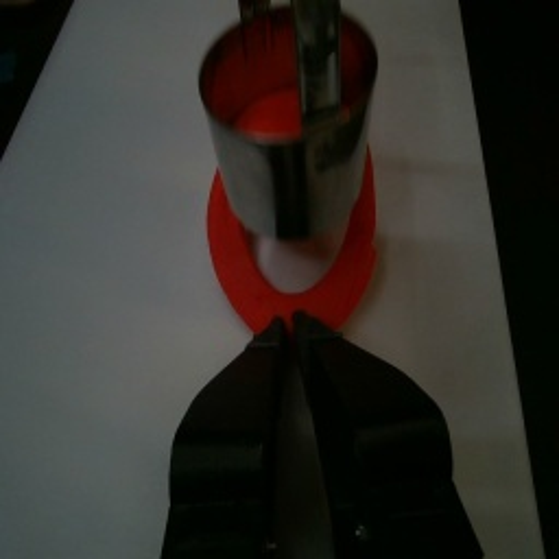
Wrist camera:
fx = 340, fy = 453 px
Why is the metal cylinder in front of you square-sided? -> It isn't square-sided; the metal cylinder is round.
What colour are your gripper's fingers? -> My gripper's fingers are black.
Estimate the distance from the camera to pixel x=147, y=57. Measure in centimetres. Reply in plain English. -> It's 20.1 cm away.
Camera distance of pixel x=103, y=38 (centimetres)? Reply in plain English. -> Somewhere near 21.0 cm.
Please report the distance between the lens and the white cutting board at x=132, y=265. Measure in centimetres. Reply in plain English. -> It's roughly 15.9 cm from the lens.
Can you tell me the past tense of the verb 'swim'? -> Swam
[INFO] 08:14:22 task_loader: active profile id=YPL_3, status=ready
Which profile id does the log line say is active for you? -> YPL_3
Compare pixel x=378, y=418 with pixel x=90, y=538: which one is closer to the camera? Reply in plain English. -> Looks like pixel x=378, y=418.
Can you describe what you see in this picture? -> A shiny metal cylinder with something red inside it is in front of my gripper, near a flat, curved red piece on a pale surface.
